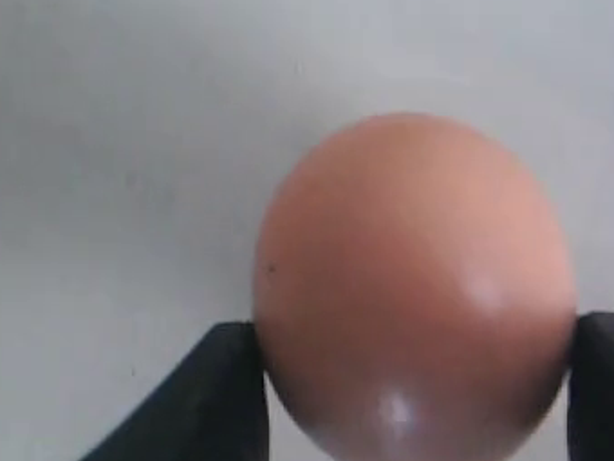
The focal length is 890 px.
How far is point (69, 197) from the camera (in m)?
0.152
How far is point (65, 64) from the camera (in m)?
0.151
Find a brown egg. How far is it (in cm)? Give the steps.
Location: (416, 282)
Edges: (255, 300), (575, 300)
Size in pixels = 575 - 255 = 320 px
True size ~ 4.0 cm
Depth = focal length * true size / size in pixels = 890 * 4.0 / 320 = 11.1 cm
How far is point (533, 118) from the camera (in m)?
0.151
